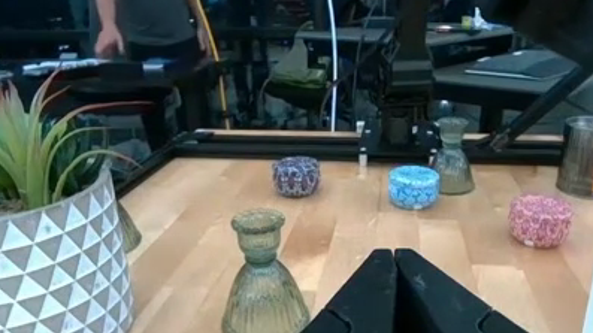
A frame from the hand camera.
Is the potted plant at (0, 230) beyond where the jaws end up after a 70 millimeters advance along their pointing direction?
Yep.

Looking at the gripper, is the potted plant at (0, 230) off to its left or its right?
Left.

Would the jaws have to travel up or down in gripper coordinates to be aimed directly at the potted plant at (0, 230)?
Down.

